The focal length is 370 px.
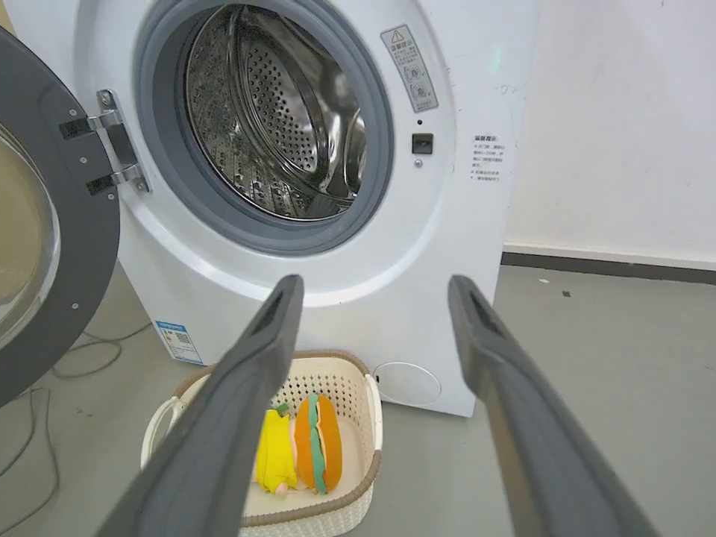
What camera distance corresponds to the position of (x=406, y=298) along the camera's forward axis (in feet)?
1.636

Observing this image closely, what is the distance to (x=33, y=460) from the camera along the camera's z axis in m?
0.645

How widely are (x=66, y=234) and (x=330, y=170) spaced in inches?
20.99

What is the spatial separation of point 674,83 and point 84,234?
1.050 meters

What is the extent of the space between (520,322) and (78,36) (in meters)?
0.899

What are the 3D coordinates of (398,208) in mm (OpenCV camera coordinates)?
(49, -73, 446)

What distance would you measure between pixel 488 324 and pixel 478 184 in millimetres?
320

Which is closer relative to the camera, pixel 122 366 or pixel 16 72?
pixel 16 72

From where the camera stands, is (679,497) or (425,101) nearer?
(425,101)

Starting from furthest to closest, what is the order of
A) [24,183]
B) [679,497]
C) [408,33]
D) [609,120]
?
[609,120] > [679,497] > [24,183] > [408,33]

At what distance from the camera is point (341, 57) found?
362 millimetres

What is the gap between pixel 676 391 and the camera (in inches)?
25.31

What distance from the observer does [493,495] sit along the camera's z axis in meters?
0.534

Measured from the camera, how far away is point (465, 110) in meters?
0.345

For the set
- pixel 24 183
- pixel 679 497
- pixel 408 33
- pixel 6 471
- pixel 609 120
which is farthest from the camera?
pixel 609 120

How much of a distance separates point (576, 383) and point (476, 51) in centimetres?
63.3

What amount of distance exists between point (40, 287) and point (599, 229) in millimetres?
1076

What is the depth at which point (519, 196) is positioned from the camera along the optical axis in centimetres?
87.7

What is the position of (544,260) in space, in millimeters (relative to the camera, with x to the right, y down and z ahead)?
(494, -21, 951)

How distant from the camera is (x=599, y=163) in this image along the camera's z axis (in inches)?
31.12

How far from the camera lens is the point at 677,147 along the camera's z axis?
28.71 inches

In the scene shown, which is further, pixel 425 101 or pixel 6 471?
pixel 6 471

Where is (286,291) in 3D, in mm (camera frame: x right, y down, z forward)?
(-20, 7, 102)
